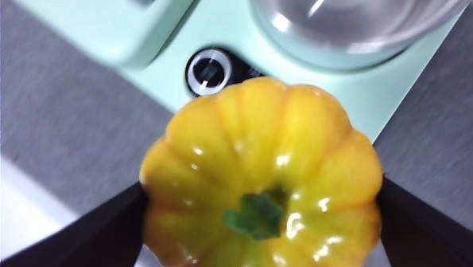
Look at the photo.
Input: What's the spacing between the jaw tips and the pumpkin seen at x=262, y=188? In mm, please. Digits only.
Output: 20
